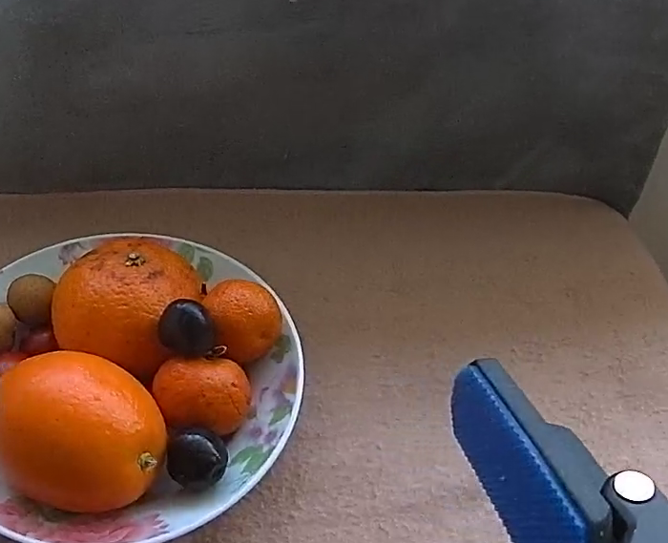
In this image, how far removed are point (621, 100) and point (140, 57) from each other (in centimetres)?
29.9

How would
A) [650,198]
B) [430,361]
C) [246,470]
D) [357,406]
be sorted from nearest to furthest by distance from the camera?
[246,470] < [357,406] < [430,361] < [650,198]

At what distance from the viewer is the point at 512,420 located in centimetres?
10.0

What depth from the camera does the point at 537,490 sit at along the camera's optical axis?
3.45 inches

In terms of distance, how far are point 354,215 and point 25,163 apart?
210mm

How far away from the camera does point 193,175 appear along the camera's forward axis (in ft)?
1.178

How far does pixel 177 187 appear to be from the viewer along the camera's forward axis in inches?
14.46

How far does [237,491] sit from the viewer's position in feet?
0.691

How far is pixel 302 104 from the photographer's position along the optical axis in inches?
13.00

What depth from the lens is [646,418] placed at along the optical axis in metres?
0.276

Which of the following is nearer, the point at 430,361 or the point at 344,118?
the point at 430,361

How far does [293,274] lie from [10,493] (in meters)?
0.192

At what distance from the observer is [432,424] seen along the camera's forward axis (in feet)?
0.896

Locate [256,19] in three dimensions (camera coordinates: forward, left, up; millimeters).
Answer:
(290, 38, 133)

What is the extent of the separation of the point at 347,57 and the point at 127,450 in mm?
232

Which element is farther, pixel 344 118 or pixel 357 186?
pixel 357 186

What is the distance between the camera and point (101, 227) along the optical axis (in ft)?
1.131

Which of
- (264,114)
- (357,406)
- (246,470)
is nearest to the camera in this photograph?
(246,470)

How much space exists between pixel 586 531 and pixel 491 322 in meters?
0.251

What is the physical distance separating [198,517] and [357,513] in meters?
0.070

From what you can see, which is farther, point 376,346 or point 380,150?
point 380,150

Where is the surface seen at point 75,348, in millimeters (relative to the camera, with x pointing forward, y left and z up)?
(239, 111, -36)

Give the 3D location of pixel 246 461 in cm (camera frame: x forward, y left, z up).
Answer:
(22.7, 3.2, -7.7)
